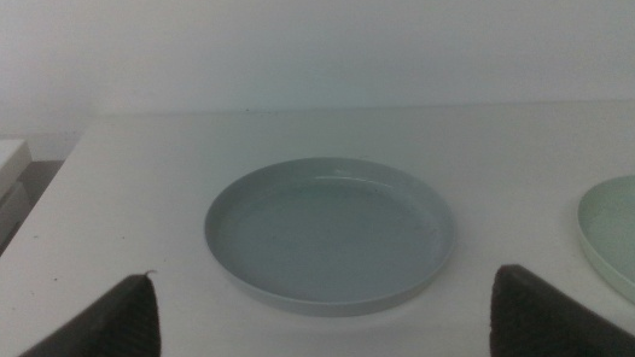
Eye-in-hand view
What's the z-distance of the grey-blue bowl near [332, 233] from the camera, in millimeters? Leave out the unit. 419
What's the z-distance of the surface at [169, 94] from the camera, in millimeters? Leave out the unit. 609
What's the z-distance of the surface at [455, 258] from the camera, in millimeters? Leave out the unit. 397
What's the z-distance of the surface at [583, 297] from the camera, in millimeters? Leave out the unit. 361
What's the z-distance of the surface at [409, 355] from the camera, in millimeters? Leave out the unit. 321
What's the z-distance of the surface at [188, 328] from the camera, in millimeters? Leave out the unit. 338
